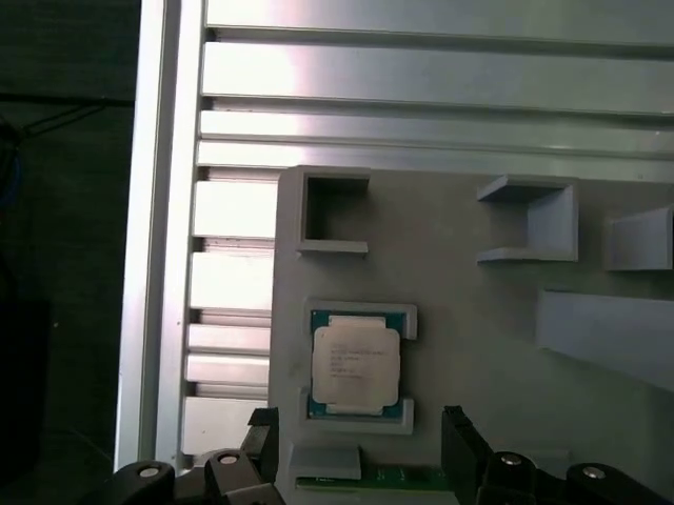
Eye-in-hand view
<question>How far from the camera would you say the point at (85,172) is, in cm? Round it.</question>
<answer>109 cm.</answer>
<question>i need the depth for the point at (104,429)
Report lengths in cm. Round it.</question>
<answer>106 cm.</answer>
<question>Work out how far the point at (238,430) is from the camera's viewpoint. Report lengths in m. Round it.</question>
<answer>0.23 m.</answer>
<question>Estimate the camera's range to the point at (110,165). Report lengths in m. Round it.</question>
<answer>1.09 m.</answer>
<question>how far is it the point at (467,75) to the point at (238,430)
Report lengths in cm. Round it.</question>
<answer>23 cm.</answer>
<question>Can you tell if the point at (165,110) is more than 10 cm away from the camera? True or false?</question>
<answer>True.</answer>
